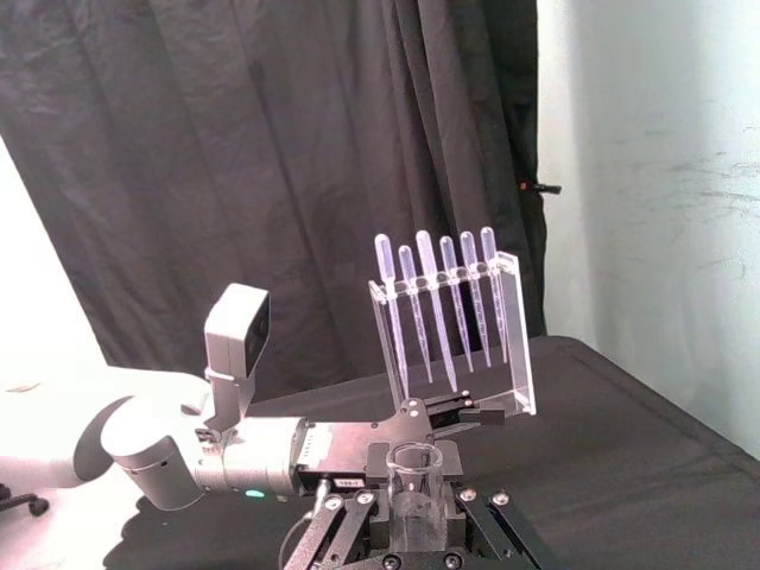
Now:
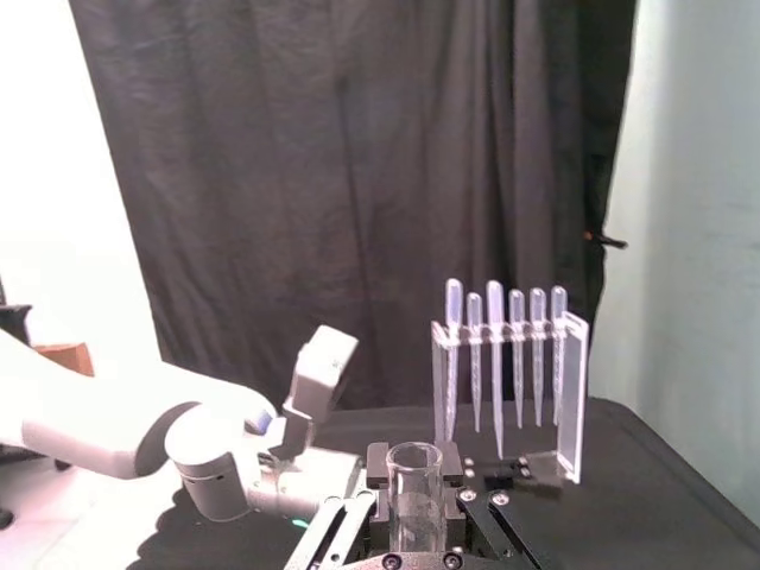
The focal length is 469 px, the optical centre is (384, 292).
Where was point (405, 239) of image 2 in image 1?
[346, 217]
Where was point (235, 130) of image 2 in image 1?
[154, 132]
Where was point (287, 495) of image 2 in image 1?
[235, 468]
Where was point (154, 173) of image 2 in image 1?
[77, 190]
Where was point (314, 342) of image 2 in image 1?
[224, 302]
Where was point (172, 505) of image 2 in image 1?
[137, 512]
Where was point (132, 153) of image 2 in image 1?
[49, 172]
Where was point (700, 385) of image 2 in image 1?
[646, 311]
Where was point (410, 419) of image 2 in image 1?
[367, 388]
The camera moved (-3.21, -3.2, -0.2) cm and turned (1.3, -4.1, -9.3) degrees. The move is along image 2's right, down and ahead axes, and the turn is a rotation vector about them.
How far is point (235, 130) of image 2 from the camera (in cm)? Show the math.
In image 1: (154, 132)
Lens distortion: small
Corrected for the turn = (154, 132) rotated by (-1.3, 4.1, 9.3) degrees = (222, 117)
Parallax in x = 222 - 235 = -13 px
Pixels from centre = 222 - 384 = -162 px
Depth = (focal length * move right - pixels from centre * move ahead) / parallax = (469 * (-3.21) - (-162) * (-0.2)) / (-13) = (-1505.49 - 32.4) / (-13) = -1537.89 / (-13) = 118.3 cm
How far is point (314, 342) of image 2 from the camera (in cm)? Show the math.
In image 1: (224, 302)
Lens distortion: small
Corrected for the turn = (224, 302) rotated by (-1.3, 4.1, 9.3) degrees = (260, 290)
Parallax in x = 260 - 314 = -54 px
Pixels from centre = 260 - 384 = -124 px
Depth = (focal length * move right - pixels from centre * move ahead) / parallax = (469 * (-3.21) - (-124) * (-0.2)) / (-54) = (-1505.49 - 24.8) / (-54) = -1530.29 / (-54) = 28.3 cm
